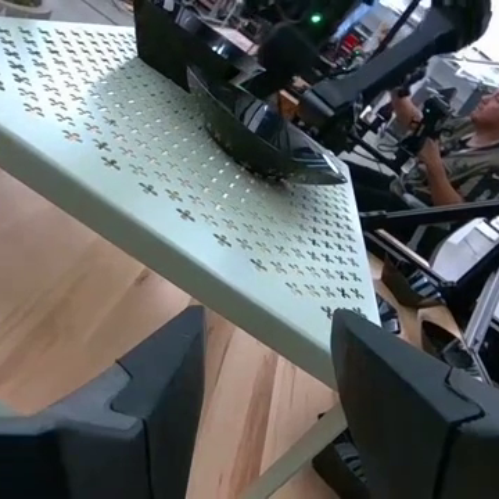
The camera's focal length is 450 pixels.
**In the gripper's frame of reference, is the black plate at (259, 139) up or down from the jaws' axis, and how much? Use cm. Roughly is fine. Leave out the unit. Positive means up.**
3

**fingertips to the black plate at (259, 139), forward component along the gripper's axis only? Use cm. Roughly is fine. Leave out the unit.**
13

